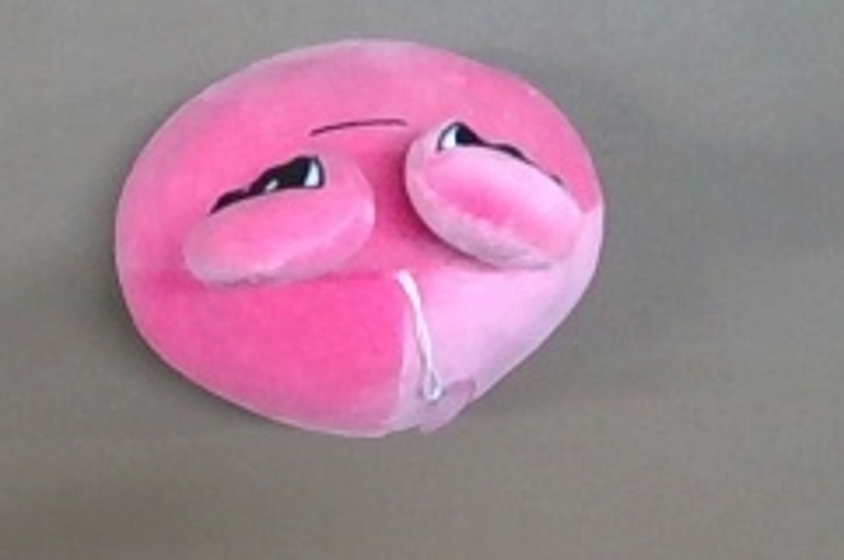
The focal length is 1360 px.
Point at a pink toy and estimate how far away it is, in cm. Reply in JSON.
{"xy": [362, 222], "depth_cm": 41.8}
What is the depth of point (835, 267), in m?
0.607
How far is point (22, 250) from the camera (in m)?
0.616
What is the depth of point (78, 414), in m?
0.633
